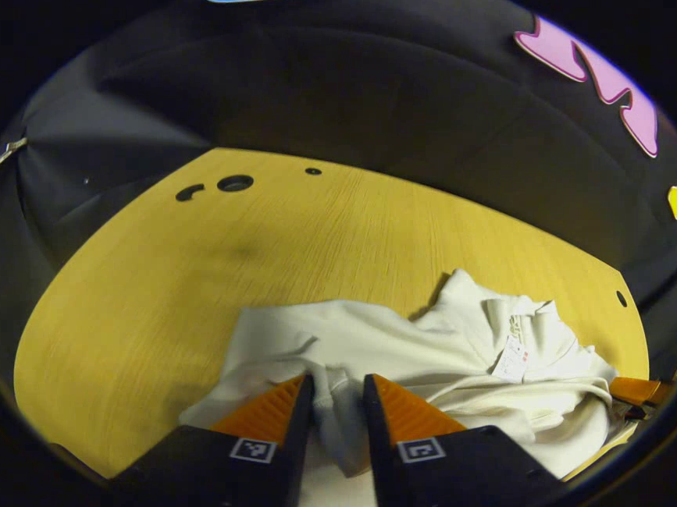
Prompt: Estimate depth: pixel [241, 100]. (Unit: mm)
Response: 293 millimetres

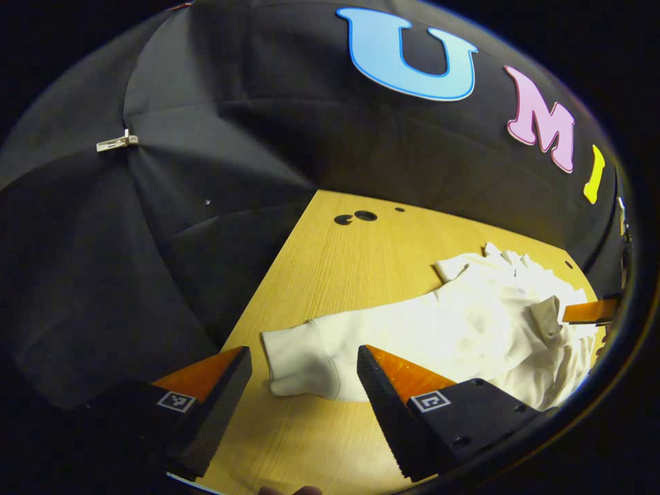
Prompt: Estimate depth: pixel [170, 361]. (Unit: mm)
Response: 367 millimetres

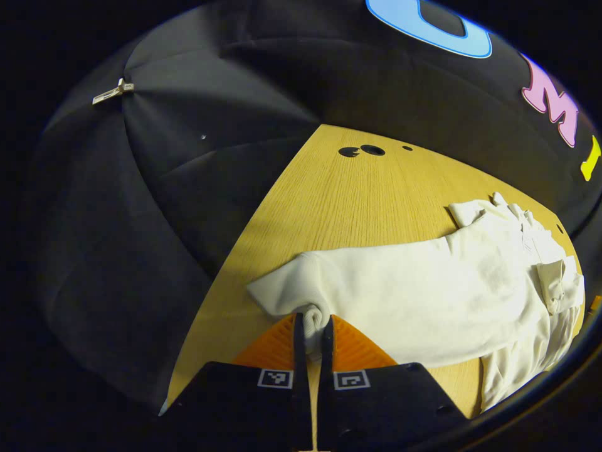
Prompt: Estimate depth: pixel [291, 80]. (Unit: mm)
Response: 353 millimetres

